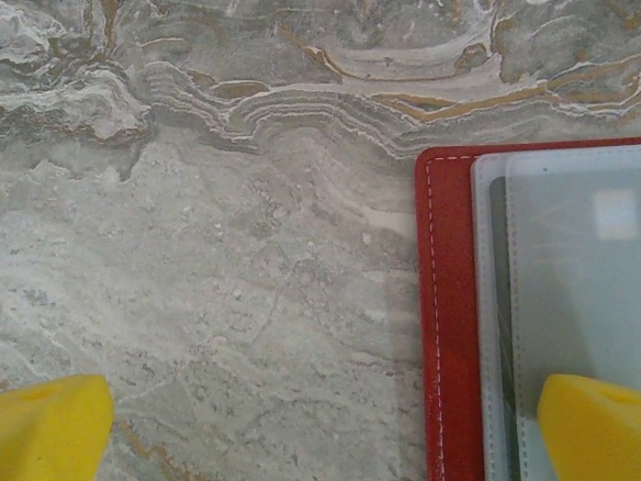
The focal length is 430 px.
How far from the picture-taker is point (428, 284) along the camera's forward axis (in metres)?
0.109

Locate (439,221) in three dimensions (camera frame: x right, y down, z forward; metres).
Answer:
(0.030, -0.005, 0.109)

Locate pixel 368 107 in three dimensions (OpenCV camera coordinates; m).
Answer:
(0.013, -0.037, 0.118)

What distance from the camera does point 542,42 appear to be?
0.114m

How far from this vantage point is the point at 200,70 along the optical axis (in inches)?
5.01

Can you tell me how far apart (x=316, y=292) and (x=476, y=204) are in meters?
0.046

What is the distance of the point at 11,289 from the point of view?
0.126 meters

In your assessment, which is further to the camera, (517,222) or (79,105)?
(79,105)

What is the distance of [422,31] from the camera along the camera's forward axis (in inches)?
4.69

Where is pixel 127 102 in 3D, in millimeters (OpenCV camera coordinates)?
(-58, -42, 129)

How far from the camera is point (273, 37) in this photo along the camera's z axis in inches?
4.93

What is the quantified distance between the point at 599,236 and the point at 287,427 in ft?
0.292

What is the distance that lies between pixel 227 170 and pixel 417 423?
8.3 centimetres

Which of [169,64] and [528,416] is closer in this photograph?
[528,416]

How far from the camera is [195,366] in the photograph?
115mm

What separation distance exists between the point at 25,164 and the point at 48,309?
0.151 feet

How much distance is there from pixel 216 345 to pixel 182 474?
1.36 inches

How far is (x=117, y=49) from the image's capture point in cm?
13.2

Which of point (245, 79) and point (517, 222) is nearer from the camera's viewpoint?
point (517, 222)

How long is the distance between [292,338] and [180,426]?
0.125ft

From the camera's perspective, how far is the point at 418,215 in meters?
0.111
